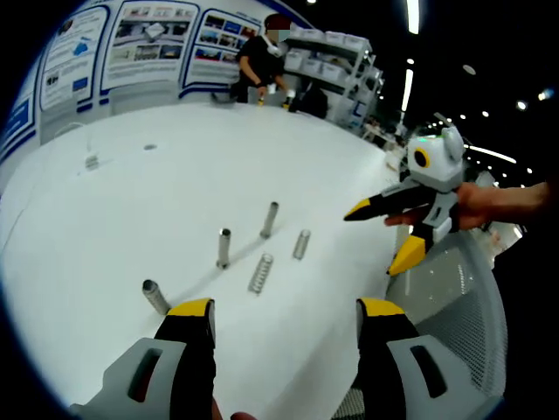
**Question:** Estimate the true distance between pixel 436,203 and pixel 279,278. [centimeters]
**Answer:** ~21.5 cm

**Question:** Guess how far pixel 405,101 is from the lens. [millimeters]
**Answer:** Maybe 4047 mm.

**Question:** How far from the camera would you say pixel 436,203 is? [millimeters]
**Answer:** That's 164 mm.

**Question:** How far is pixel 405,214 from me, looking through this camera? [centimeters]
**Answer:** Estimated at 23.0 cm.

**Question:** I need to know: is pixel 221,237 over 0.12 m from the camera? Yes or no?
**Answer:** Yes.

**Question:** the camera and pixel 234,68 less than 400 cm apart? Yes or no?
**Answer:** Yes.

